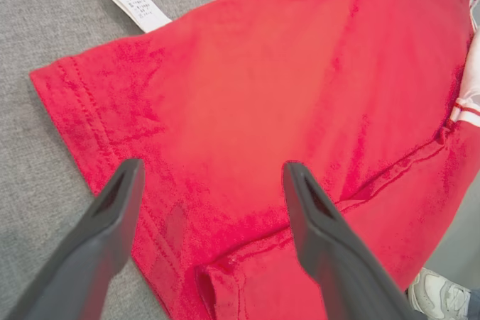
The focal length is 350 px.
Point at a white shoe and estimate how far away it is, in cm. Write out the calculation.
Position in the image: (437, 296)
Edge pixels: (432, 319), (454, 282)
Size in the image = sqrt((454 - 432)^2 + (319 - 282)^2) = 43 px
Actual size ≈ 10.4 cm
Depth = focal length * actual size / size in the image = 350 * 10.4 / 43 = 84.7 cm
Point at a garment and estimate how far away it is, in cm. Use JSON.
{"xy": [307, 71], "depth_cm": 21.9}
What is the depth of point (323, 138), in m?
0.213
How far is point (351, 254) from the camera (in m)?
0.071
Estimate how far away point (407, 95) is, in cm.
26.8
